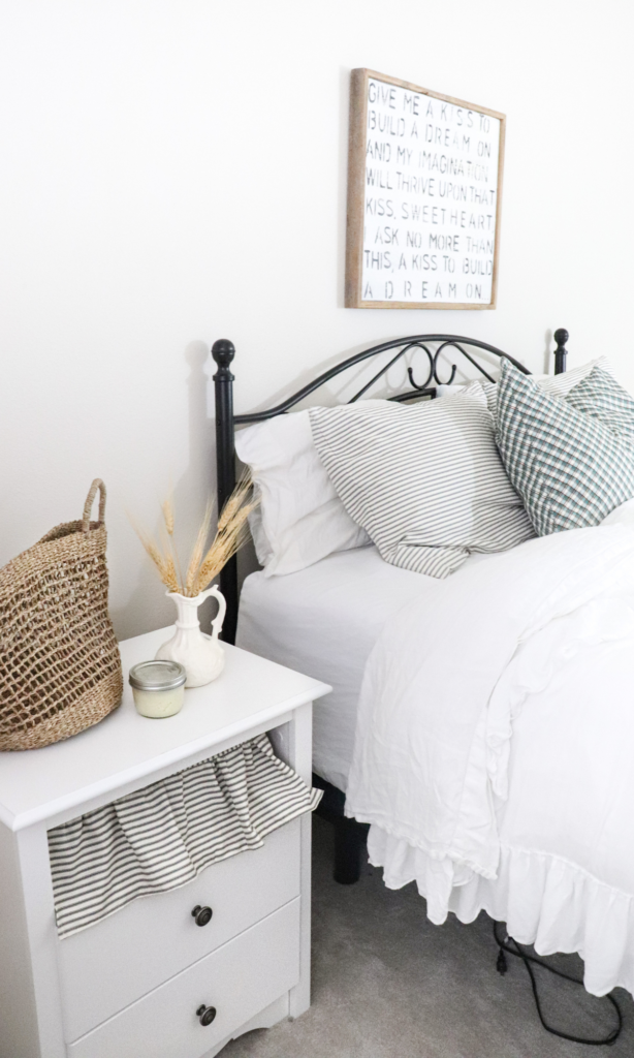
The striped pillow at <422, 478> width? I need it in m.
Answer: 0.57 m
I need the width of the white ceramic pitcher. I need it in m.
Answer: 0.10 m
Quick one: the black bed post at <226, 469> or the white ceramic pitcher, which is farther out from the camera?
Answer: The black bed post
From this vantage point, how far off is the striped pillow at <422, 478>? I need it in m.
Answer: 2.80 m
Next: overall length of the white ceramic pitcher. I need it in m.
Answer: 0.17 m
